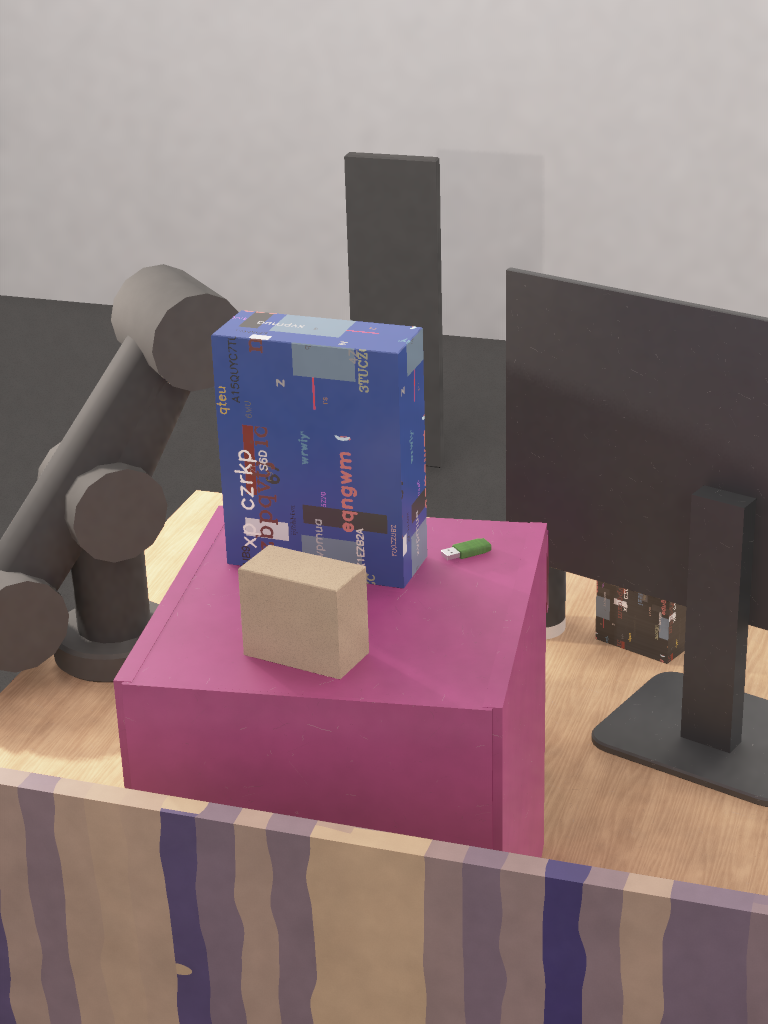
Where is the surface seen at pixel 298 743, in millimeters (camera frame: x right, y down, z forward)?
(-63, 171, 1413)

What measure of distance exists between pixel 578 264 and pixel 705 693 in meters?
3.399

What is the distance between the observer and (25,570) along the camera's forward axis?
2.012 meters

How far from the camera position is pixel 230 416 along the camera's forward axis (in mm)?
1528

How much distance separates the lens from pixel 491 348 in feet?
17.335

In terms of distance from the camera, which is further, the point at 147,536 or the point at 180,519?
the point at 180,519

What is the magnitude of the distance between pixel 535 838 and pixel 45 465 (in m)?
0.705

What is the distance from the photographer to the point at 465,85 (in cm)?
506.6

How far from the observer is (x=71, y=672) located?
6.839ft

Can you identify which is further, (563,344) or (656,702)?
(656,702)

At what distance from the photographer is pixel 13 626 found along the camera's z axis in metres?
2.006

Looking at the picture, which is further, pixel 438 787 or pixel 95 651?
pixel 95 651

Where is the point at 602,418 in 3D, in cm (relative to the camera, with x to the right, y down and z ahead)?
(21.4, -9.2, 187.5)

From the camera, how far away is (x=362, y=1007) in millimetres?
1375

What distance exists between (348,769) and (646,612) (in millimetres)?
732

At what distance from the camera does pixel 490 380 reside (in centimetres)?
506.9

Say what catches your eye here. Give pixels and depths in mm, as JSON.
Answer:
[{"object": "USB stick", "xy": [467, 549], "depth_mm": 1586}]

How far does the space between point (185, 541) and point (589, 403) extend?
693mm
